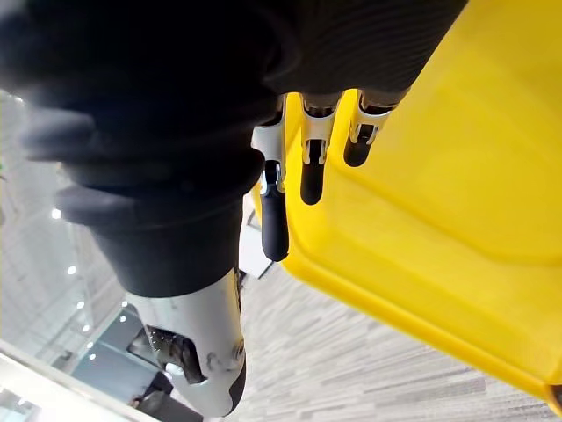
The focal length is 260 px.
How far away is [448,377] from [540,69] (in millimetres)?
758

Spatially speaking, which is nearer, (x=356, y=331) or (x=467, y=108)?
(x=467, y=108)

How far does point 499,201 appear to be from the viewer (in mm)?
189

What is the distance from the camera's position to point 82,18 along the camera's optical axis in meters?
0.036

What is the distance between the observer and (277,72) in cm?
5.5

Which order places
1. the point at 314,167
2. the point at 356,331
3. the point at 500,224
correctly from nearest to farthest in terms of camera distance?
the point at 314,167 < the point at 500,224 < the point at 356,331

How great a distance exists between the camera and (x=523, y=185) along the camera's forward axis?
175 millimetres

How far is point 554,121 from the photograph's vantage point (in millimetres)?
148

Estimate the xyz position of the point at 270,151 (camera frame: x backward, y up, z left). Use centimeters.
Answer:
(-11.4, 2.9, 0.1)

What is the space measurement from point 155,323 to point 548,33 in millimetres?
229

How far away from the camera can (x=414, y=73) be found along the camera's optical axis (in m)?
0.082

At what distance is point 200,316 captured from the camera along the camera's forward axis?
0.232ft

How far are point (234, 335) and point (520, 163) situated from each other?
205 mm

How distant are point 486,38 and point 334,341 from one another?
124.0 cm

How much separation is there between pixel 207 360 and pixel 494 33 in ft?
0.692

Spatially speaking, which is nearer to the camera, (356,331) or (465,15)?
(465,15)

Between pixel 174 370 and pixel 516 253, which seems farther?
pixel 516 253

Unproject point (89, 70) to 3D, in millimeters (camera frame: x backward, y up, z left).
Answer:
(-40, 23, 28)

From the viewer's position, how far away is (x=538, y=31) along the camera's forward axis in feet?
0.447

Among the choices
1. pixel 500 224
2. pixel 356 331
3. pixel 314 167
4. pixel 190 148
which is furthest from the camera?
pixel 356 331

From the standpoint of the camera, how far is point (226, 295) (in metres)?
0.075

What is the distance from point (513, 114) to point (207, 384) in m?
0.214

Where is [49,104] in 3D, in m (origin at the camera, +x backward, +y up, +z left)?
(-0.043, 0.019, 0.037)
